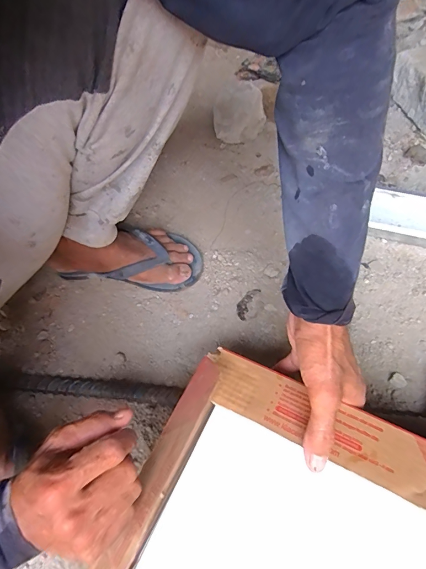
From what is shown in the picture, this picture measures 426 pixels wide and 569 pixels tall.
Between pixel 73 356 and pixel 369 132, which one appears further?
pixel 73 356

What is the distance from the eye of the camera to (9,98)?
0.254 meters

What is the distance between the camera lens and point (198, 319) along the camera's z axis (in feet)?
1.773

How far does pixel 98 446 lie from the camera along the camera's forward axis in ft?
0.918

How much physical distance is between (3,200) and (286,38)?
0.274 metres

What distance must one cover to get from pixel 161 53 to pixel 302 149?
0.124 meters

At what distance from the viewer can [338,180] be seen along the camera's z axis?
27.3 cm

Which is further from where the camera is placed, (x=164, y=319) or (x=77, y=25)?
(x=164, y=319)

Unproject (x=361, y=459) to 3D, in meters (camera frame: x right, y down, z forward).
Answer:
(0.127, 0.149, 0.305)

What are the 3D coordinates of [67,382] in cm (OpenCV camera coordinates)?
(-20.1, 13.5, 49.5)

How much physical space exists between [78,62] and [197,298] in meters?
0.371

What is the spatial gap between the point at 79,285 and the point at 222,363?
31.9cm

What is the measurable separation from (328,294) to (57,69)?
0.837 ft

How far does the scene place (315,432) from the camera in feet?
0.970

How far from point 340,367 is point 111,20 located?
301 mm

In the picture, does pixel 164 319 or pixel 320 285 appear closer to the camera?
pixel 320 285

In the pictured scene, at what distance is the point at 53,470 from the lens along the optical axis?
0.880ft

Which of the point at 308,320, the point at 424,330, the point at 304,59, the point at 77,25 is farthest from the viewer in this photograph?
the point at 424,330

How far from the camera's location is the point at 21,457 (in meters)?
0.421

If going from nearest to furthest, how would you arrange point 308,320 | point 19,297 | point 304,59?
point 304,59 < point 308,320 < point 19,297

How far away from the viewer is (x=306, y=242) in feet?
0.985

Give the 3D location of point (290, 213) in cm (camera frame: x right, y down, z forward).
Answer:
(6.7, -6.2, 31.1)

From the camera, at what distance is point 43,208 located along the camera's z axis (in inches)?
13.97
